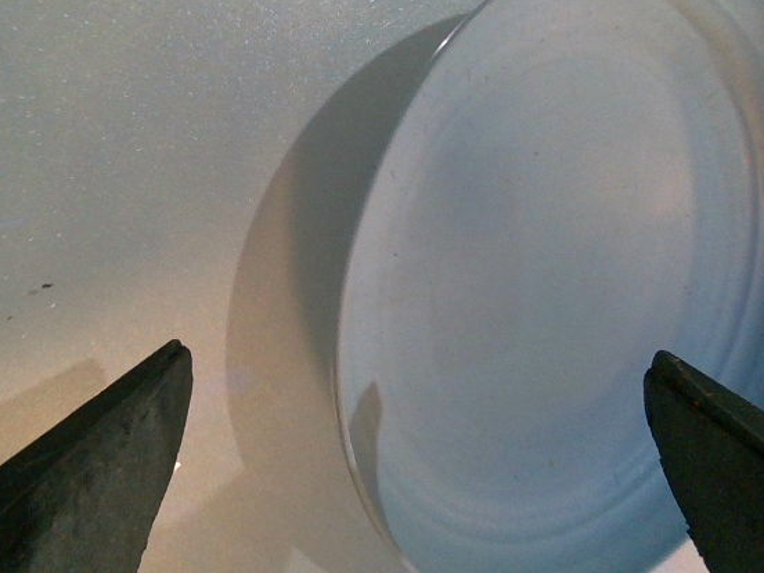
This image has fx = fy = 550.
How far off is the plate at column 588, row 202 from whoever took this picture?
Answer: roughly 17.7 centimeters
How far left or right of the fingertips is the plate?
Answer: right: 6.3 centimeters
